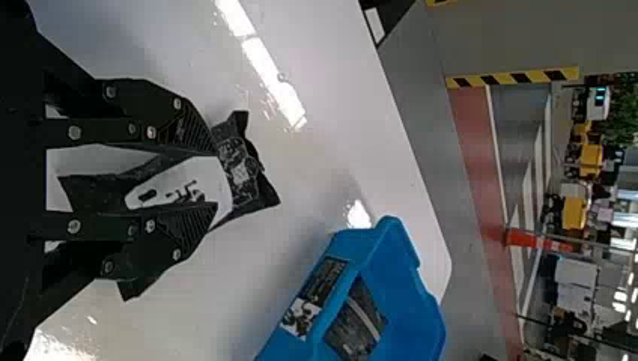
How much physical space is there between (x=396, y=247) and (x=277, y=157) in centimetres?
18.4

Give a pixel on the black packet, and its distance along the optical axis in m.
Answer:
[261,193], 0.270 m

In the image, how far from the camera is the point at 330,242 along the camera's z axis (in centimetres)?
39.2

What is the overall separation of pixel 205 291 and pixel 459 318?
12.939 feet

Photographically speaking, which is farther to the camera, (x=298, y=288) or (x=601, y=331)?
(x=601, y=331)

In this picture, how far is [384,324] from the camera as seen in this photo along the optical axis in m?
0.440

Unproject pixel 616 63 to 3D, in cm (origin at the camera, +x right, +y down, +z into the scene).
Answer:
(164.9, -64.3, 179.5)

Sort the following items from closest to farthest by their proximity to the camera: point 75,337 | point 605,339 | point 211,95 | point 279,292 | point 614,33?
point 75,337 < point 211,95 < point 279,292 < point 614,33 < point 605,339

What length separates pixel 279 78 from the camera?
31.3 centimetres

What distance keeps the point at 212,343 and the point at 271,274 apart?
8.0cm

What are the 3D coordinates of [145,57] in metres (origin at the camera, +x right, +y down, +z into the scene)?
(-0.121, -0.085, 0.225)

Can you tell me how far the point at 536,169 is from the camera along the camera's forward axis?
5942 millimetres

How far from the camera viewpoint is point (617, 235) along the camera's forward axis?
7694 mm

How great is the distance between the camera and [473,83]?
91.41 inches

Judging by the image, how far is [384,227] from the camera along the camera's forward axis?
34.4 centimetres

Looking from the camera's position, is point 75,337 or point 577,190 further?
point 577,190

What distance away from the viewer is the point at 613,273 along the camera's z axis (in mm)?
7171

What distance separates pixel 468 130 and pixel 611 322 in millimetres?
7209
